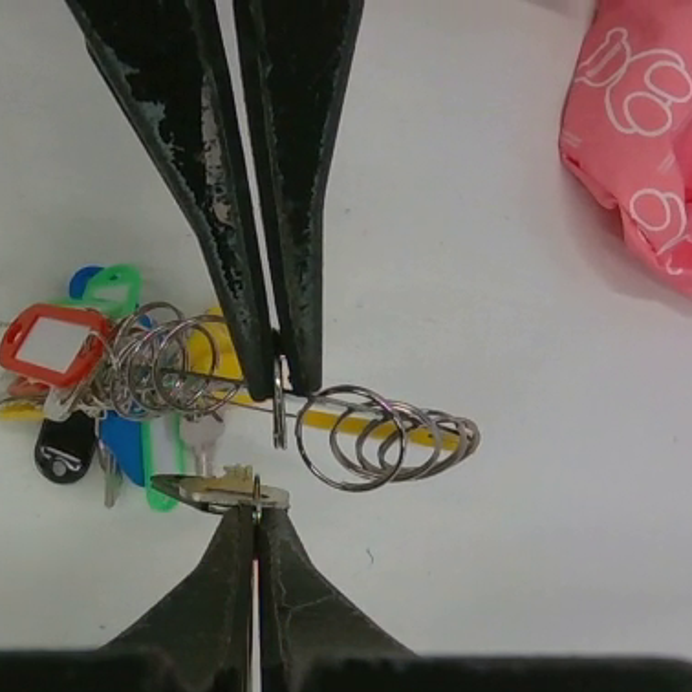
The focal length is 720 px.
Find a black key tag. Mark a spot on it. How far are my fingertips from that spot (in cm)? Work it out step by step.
Where the fingertips would meet: pixel (258, 522), depth ≈ 14.9 cm
Black key tag: pixel (66, 443), depth ≈ 26.7 cm
Forward = object depth - fingertip depth = 26.7 - 14.9 = 11.8 cm
Right of the fingertips ≈ -7.3 cm
Down from the fingertips ≈ -1.6 cm
Total distance = √(forward² + right² + down²) = √(11.8² + (-7.3)² + (-1.6)²) = 14.0 cm
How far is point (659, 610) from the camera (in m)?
0.478
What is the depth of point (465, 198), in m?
0.360
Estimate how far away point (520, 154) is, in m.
0.374
